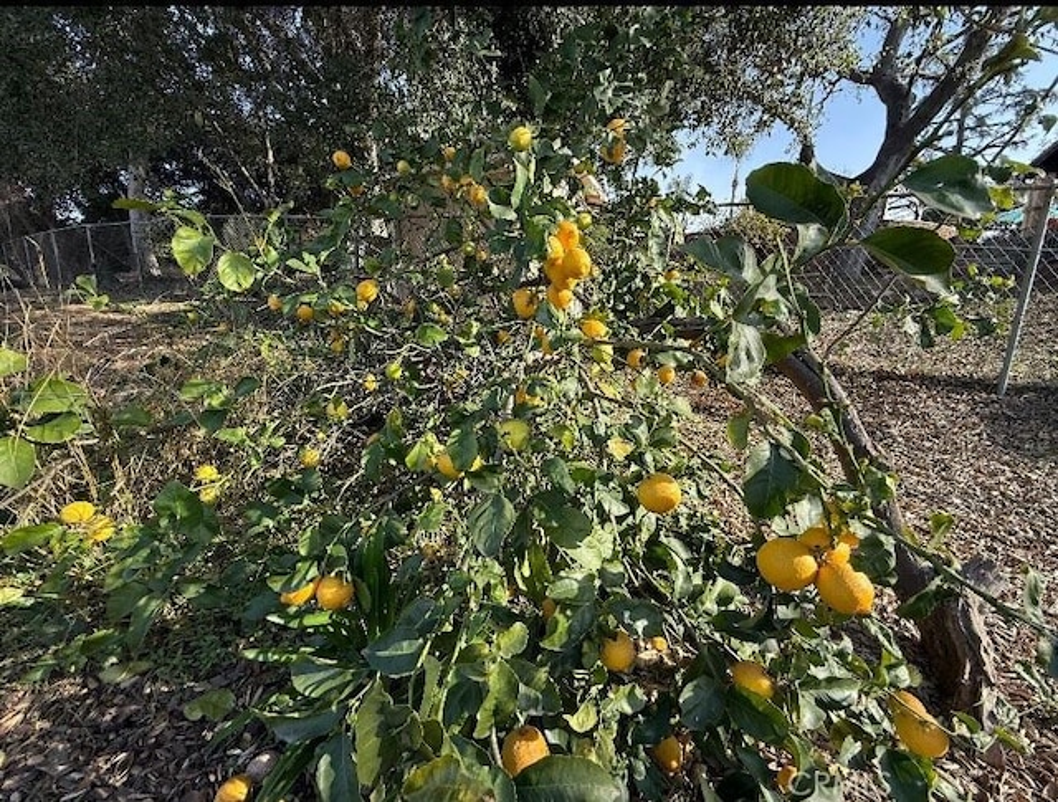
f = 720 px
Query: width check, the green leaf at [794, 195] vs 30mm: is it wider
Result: yes
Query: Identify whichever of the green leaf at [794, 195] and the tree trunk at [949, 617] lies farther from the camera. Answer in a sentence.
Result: Depth comparison of the green leaf at [794, 195] and the tree trunk at [949, 617]: the farther is the tree trunk.
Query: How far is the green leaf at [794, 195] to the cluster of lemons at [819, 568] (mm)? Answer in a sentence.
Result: A straight line from the green leaf at [794, 195] to the cluster of lemons at [819, 568] would be 416mm long.
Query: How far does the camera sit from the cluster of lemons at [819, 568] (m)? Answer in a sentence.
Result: The depth of the cluster of lemons at [819, 568] is 0.824m.
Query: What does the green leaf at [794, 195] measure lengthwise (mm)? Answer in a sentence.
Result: The object referred to as the green leaf at [794, 195] is roughly 105mm long.
